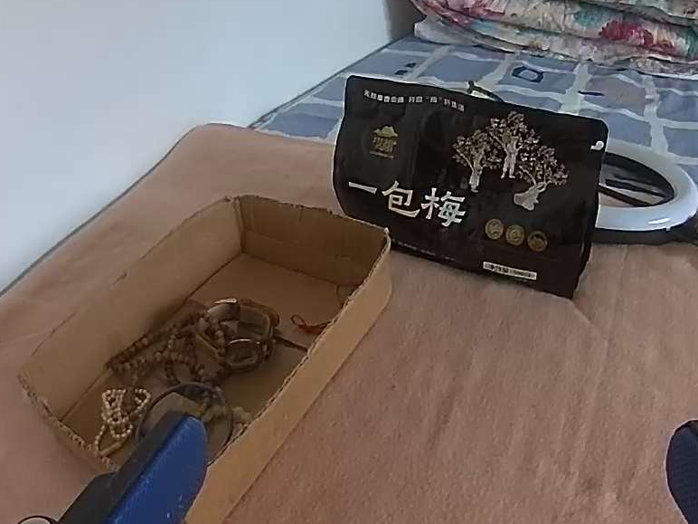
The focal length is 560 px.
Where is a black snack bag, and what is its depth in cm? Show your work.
Position in the image: (485, 185)
Edges: (448, 264), (481, 99)
Apparent size = √((481 − 448)² + (264 − 99)²) = 168 px
Real size ≈ 14.5 cm
Depth = focal length × real size / apparent size = 560 × 14.5 / 168 = 48.3 cm
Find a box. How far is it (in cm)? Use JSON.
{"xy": [315, 263], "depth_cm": 47.0}
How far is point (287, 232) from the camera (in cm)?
47.0
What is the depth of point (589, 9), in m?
1.062
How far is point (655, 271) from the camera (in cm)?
49.6
